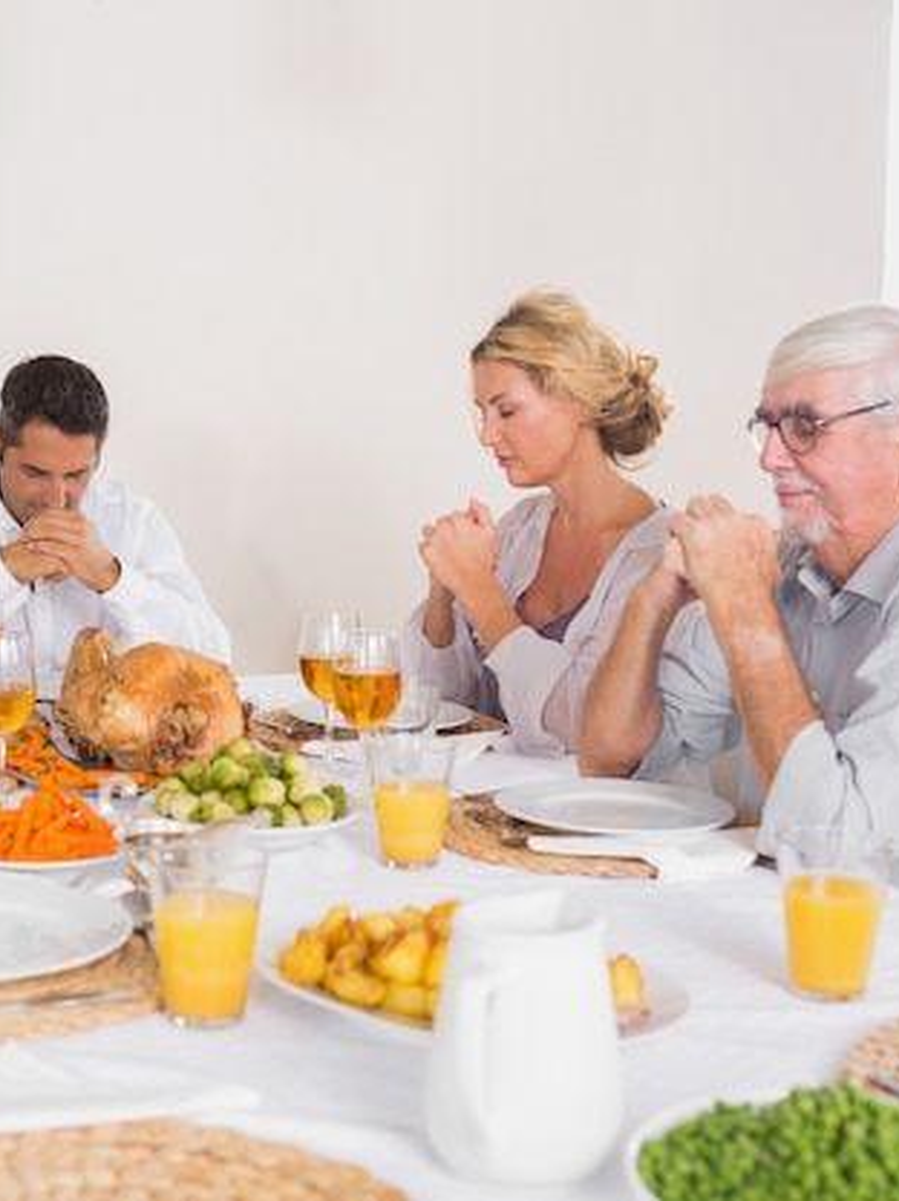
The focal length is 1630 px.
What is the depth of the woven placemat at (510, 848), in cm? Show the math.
Edge pixels: (451, 801), (655, 877)
Real span: about 21.6 cm
Span in the image = sqrt((655 - 451)^2 + (877 - 801)^2) = 218 px
Depth = focal length * real span / span in the image = 1630 * 21.6 / 218 = 161.5 cm
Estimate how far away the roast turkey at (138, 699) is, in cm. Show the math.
Edge pixels: (54, 706), (245, 706)
Real span: about 21.6 cm
Span in the image = 245 - 54 = 191 px
Depth = focal length * real span / span in the image = 1630 * 21.6 / 191 = 184.3 cm
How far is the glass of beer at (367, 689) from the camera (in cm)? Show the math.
Edge pixels: (367, 631), (367, 735)
Real span: about 12.0 cm
Span in the image = 735 - 631 = 104 px
Depth = focal length * real span / span in the image = 1630 * 12.0 / 104 = 188.1 cm
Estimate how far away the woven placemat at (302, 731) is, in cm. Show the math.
Edge pixels: (248, 728), (503, 729)
Real span: about 35.8 cm
Span in the image = sqrt((503 - 248)^2 + (729 - 728)^2) = 255 px
Depth = focal length * real span / span in the image = 1630 * 35.8 / 255 = 228.8 cm
